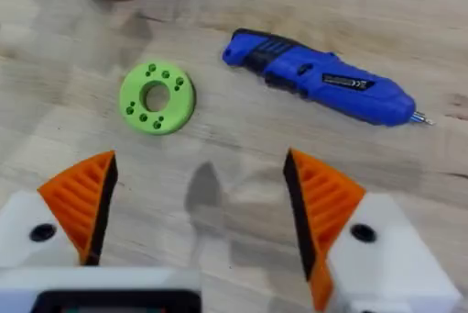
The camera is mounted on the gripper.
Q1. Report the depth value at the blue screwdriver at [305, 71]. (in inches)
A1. Close to 13.8 inches.

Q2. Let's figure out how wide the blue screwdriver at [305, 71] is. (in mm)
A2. Roughly 49 millimeters.

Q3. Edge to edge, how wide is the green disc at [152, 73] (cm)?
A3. I'd put it at 9.1 centimeters.

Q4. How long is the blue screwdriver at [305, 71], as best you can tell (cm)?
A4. Probably 22.1 centimeters.

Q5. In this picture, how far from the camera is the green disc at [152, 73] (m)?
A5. Roughly 0.398 meters from the viewpoint.

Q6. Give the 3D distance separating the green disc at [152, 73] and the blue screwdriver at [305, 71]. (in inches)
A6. Around 6.8 inches.

